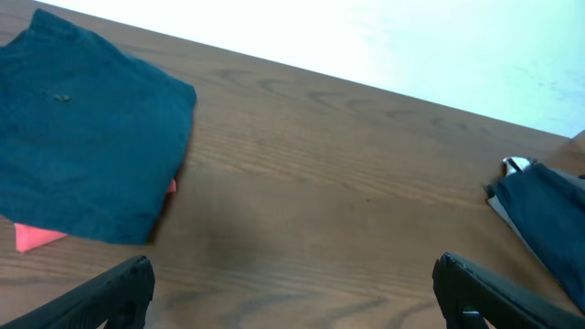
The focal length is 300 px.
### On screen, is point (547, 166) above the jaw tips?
Yes.

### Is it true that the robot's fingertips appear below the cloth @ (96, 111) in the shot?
Yes.

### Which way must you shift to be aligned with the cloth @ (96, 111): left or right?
Left.

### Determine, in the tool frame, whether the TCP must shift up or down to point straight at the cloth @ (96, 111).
Down.

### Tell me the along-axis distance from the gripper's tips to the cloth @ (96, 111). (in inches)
Approx. 11 inches.

